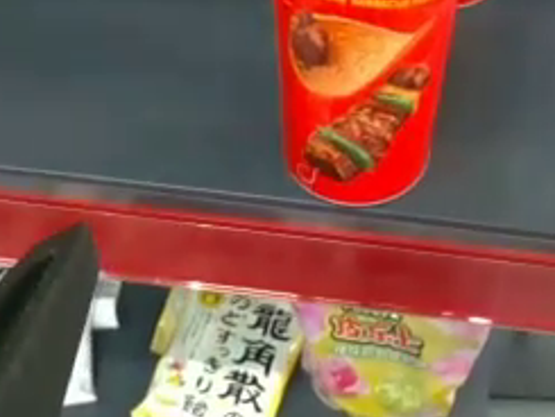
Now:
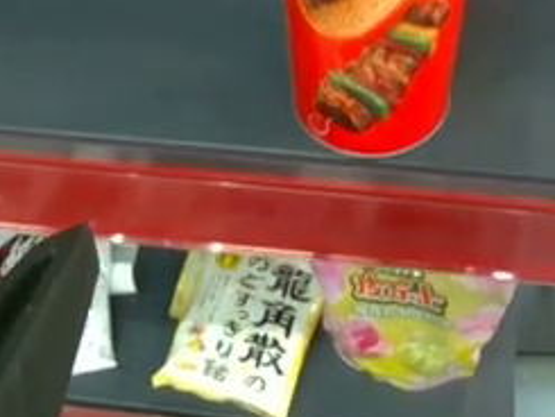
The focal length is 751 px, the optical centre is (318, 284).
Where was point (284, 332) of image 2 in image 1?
[263, 369]
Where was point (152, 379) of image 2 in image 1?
[131, 414]
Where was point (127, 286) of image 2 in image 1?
[110, 321]
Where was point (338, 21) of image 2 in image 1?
[328, 81]
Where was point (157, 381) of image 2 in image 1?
[136, 416]
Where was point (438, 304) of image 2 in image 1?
[415, 346]
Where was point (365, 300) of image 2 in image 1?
[344, 340]
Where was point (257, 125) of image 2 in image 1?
[247, 172]
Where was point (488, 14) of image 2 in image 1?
[466, 75]
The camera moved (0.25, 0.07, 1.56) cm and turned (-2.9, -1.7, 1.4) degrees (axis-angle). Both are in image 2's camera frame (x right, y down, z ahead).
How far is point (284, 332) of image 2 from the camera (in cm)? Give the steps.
Same point in image 1: (263, 369)
Lens distortion: small
With the camera's turn undone = (263, 369) rotated by (2.9, 1.7, -1.4) degrees = (287, 332)
Shift in x = 287 − 284 = 3 px, too small to triangulate
Estimated depth ≈ 69.7 cm
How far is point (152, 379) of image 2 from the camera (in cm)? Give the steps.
Same point in image 1: (131, 414)
Lens distortion: small
With the camera's turn undone = (131, 414) rotated by (2.9, 1.7, -1.4) degrees = (159, 379)
Shift in x = 159 − 152 = 7 px, too small to triangulate
Estimated depth ≈ 70.7 cm
